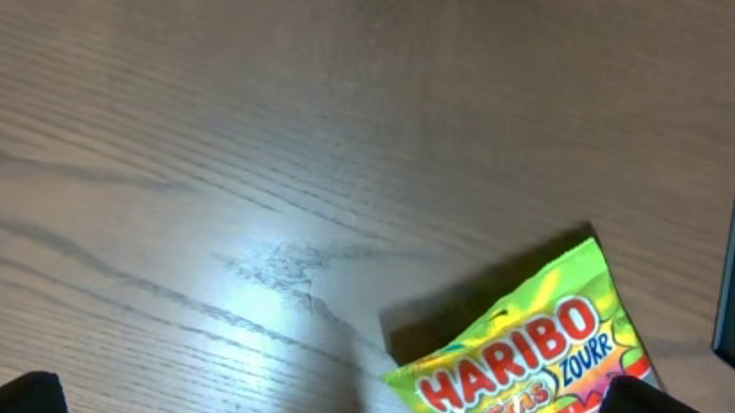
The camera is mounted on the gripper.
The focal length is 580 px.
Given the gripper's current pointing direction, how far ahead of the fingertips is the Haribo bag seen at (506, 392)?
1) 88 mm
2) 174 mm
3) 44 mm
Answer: 2
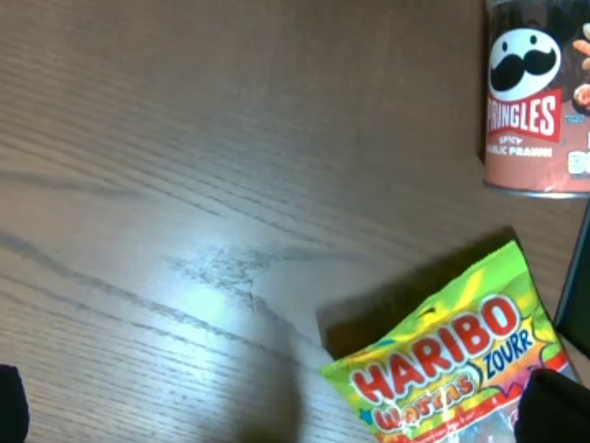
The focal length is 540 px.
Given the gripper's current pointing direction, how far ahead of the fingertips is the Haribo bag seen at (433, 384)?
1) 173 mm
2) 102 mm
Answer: 1
